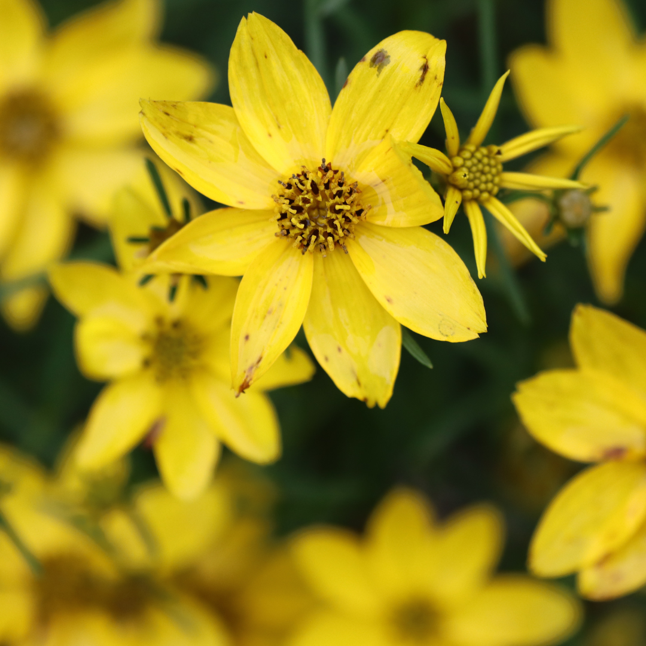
> Estimate depth: the yellow flower seen at (x=319, y=207). Measure in meters. Number only.
0.129
> Estimate depth: the yellow petal seen at (x=277, y=96). Measure in meters. Number only.
0.125
> Estimate depth: the flower disc floret seen at (x=318, y=209). Measure in meters. Number only.
0.129
> Estimate depth: point (x=387, y=77). Measure in meters. Number only.
0.122
> Estimate depth: point (x=595, y=334). Measure in meters. Number only.
0.145
